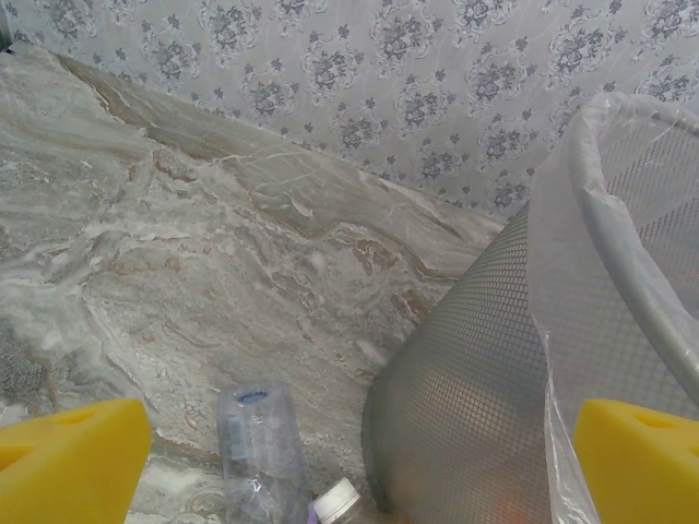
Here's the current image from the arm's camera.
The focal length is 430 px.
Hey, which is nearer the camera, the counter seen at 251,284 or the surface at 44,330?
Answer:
surface at 44,330
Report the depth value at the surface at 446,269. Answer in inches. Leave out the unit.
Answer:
20
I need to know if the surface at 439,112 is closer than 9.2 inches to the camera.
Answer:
Nope.
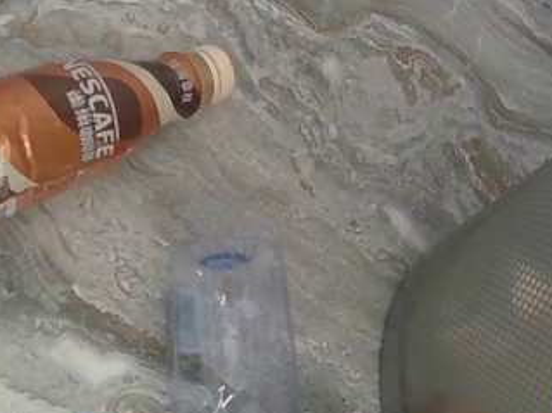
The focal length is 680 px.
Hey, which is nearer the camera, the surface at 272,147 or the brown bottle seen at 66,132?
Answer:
brown bottle seen at 66,132
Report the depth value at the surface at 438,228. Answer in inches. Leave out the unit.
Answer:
16
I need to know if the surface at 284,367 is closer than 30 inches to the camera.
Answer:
Yep.
